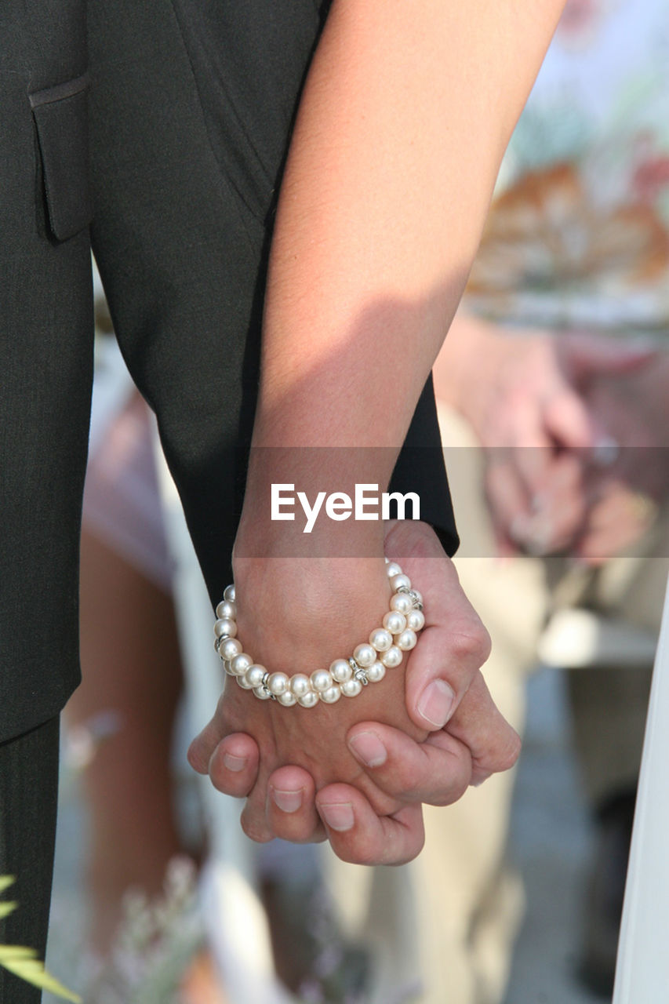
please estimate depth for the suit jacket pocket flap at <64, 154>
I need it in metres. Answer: 0.518 metres
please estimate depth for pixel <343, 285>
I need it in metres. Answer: 0.527 metres
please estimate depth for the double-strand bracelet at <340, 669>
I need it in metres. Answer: 0.531 metres
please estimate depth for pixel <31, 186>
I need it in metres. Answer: 0.508 metres
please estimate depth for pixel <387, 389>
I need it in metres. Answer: 0.531 metres
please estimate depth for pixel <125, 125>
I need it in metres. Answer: 0.558 metres
